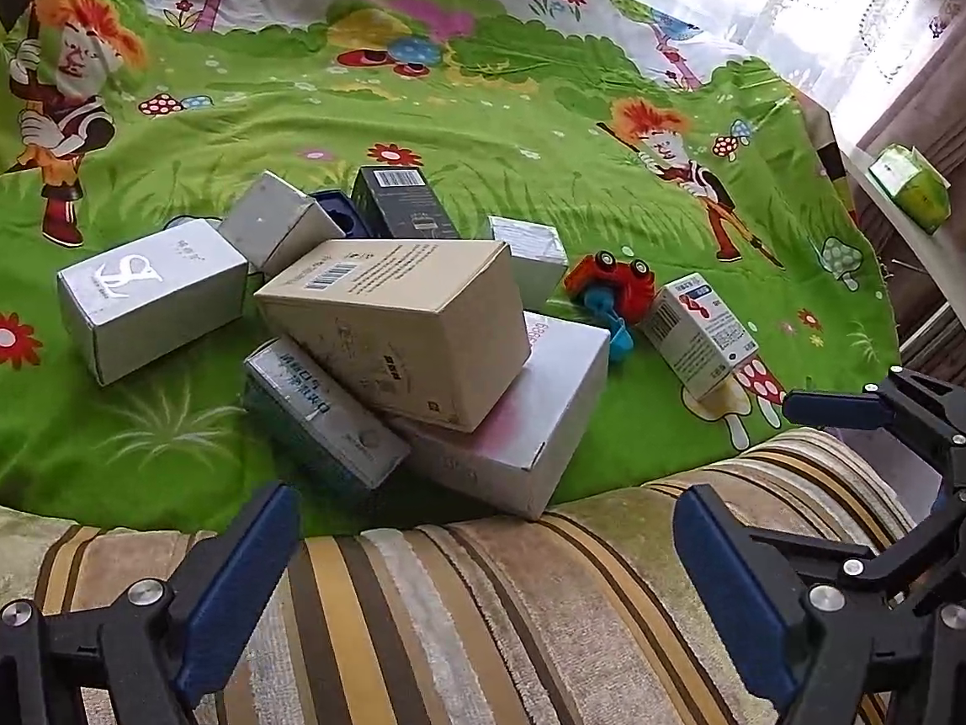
[request] Where the brown carton near (416, 324) is the reference, is the red toy car near (630, 282) right or left of it in the photo?
[reply] right
[request] With the camera as the reference point, is the red toy car near (630, 282) farther or closer than the brown carton near (416, 324)?
[reply] farther
[request] Looking at the gripper camera image, is the brown carton near (416, 324) wider than 46 millimeters? Return a boolean.
[reply] true
